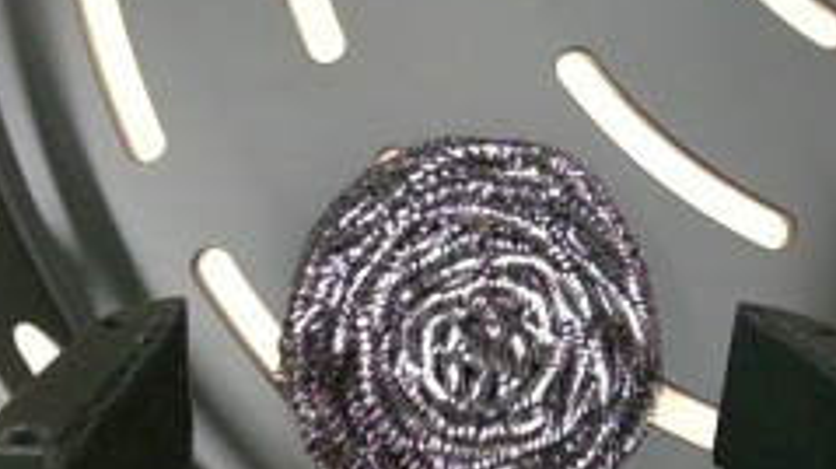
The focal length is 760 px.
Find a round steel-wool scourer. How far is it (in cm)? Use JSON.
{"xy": [470, 344], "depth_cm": 11.0}
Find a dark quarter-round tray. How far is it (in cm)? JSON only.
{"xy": [799, 120], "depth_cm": 14.5}
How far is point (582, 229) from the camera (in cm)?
11.2
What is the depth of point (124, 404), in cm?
7.7
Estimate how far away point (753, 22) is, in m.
0.145
